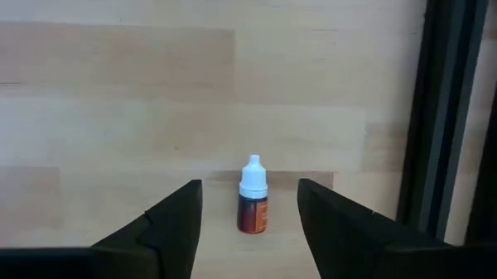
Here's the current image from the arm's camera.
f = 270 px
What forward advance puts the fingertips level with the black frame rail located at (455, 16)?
about 7.0 centimeters

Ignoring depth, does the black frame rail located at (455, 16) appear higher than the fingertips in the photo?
yes

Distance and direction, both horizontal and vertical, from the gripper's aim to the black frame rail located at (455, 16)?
right 11.5 centimeters / up 7.2 centimeters

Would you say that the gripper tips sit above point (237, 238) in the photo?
yes

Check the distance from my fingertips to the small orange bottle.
about 5.8 centimeters

